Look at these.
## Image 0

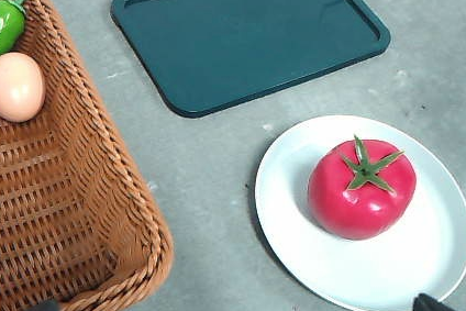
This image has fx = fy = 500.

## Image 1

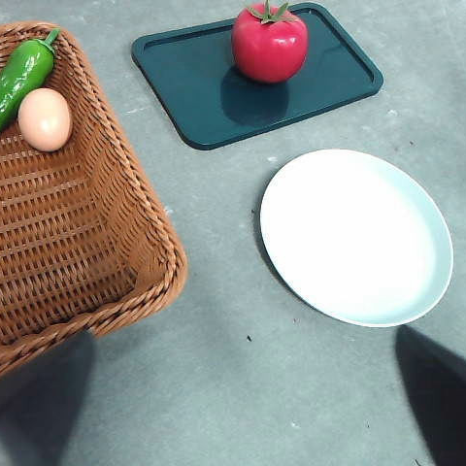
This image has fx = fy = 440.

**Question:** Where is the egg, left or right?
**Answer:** left

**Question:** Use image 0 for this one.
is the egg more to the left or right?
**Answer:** left

